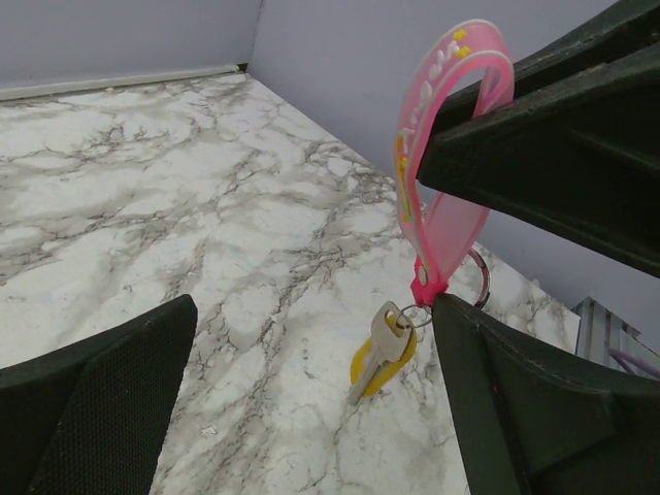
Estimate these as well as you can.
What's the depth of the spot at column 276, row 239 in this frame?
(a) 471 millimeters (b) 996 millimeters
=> (a)
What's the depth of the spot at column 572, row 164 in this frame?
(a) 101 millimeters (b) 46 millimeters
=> (a)
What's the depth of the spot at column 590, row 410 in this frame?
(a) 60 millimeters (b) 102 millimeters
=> (a)
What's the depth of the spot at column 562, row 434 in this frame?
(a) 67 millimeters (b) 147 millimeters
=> (a)
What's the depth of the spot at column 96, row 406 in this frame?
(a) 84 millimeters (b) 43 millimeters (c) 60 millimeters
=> (a)
